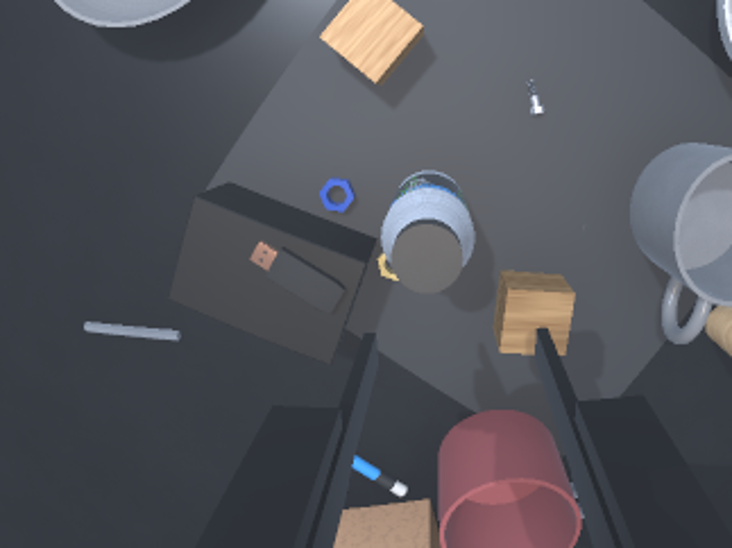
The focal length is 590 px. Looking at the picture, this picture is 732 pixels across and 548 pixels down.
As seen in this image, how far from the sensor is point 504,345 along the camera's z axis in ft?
1.148

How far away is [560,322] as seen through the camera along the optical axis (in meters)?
0.342

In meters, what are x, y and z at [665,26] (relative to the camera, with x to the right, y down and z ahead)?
(0.191, -0.155, 0.321)

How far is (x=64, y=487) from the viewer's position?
1.583 feet

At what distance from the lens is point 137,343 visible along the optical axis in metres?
0.426

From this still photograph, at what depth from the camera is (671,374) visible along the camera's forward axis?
38.8 cm

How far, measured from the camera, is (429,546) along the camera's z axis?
0.381 meters

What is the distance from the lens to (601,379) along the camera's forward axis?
394 mm

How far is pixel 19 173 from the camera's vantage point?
1.320ft

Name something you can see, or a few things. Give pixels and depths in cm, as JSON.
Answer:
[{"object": "block", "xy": [372, 32], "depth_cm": 30.7}, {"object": "nut", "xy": [327, 198], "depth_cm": 36.9}, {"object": "mug", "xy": [719, 227], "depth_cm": 35.0}, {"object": "bottle", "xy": [427, 241], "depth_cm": 24.4}, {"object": "cube", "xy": [531, 311], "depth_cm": 34.2}, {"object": "box", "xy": [243, 284], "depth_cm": 33.5}]
